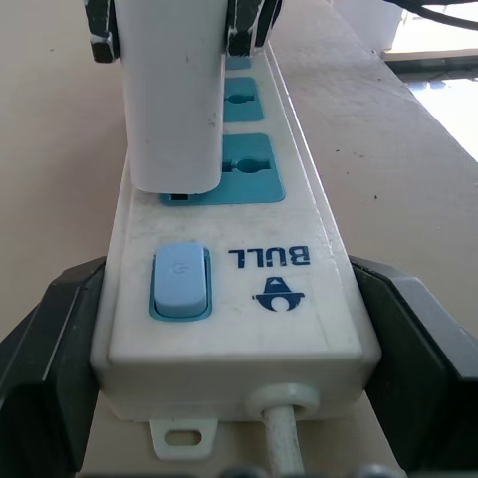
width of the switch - 1 cm
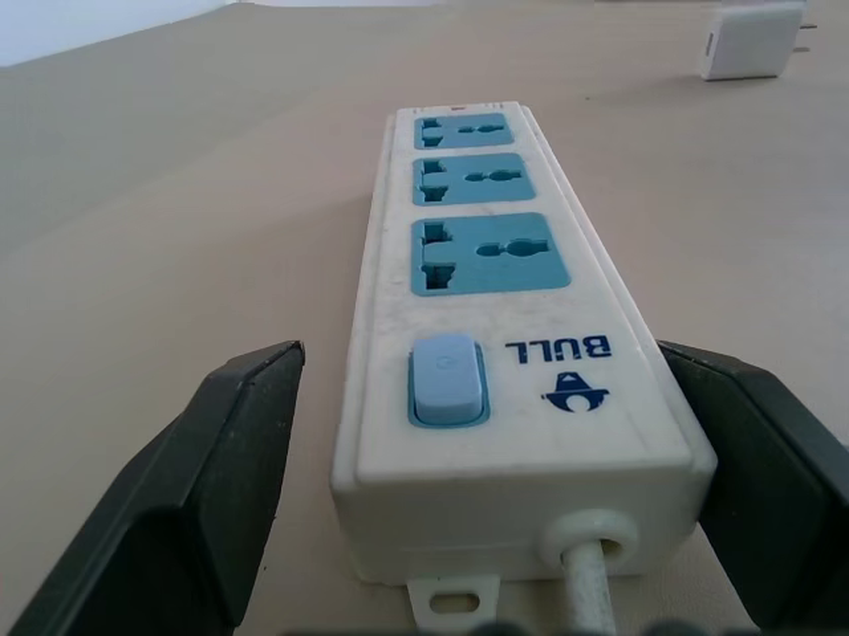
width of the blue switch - 1 cm
